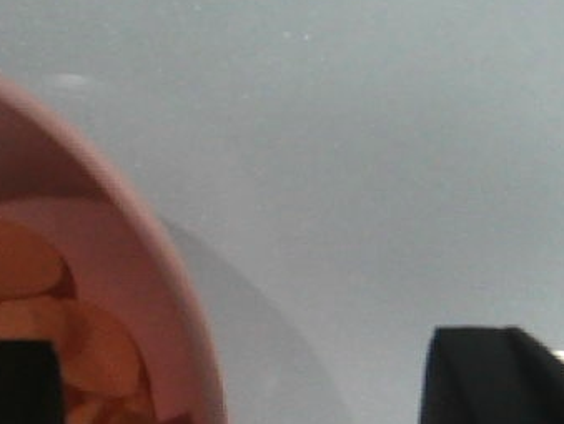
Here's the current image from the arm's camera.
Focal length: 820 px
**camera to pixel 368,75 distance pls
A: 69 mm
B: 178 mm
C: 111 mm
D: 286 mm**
B

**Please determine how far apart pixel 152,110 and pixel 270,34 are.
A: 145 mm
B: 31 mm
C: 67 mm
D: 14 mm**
B

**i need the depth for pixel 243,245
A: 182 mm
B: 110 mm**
A

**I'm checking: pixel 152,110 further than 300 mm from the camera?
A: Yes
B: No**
B

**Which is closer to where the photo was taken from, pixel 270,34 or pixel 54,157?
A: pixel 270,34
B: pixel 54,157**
B

